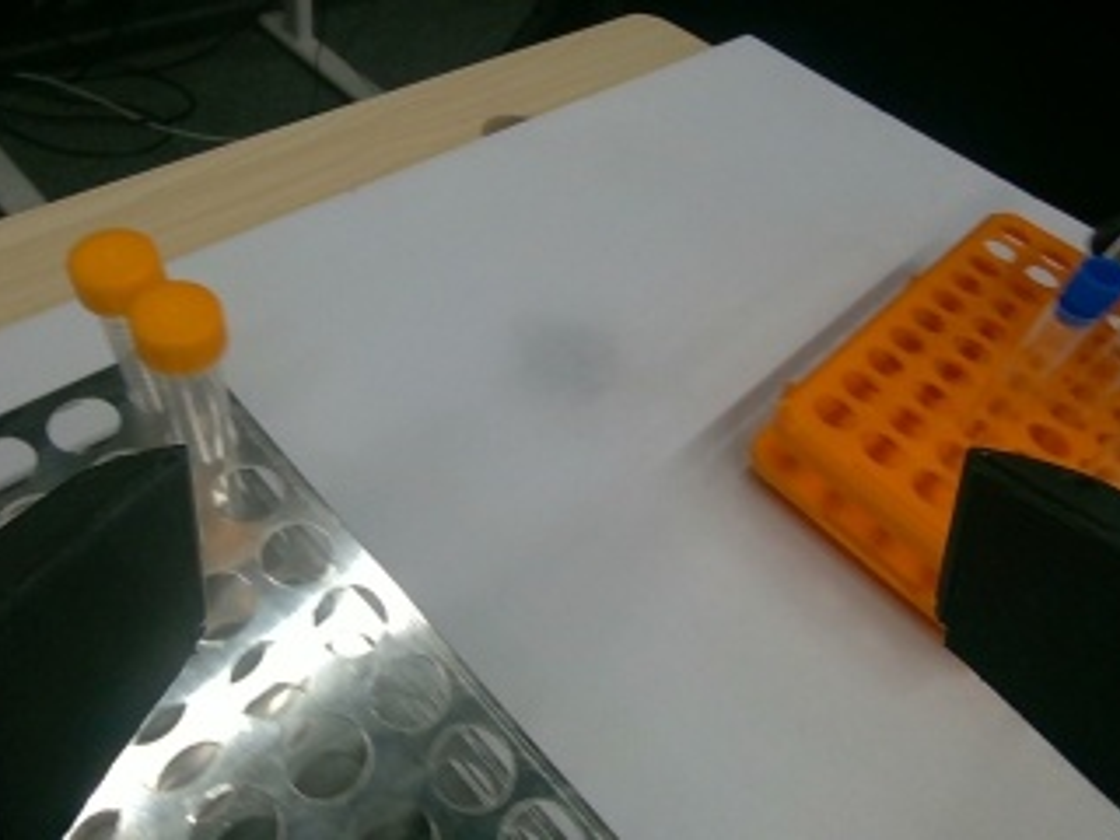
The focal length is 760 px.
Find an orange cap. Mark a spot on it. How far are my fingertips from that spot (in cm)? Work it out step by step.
Where the fingertips would meet: at (569, 463), depth ≈ 11.2 cm
Orange cap: at (117, 267), depth ≈ 18.0 cm
Forward = object depth - fingertip depth = 18.0 - 11.2 = 6.8 cm
Right of the fingertips ≈ -10.2 cm
Down from the fingertips ≈ -4.3 cm
Distance = √(forward² + right² + down²) = √(6.8² + (-10.2)² + (-4.3)²) = 13.0 cm
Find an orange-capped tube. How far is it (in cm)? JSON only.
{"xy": [176, 323], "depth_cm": 17.3}
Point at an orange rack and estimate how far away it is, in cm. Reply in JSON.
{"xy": [859, 446], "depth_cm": 28.8}
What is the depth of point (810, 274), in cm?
43.1
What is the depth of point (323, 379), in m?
0.331
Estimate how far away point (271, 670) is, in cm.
18.1
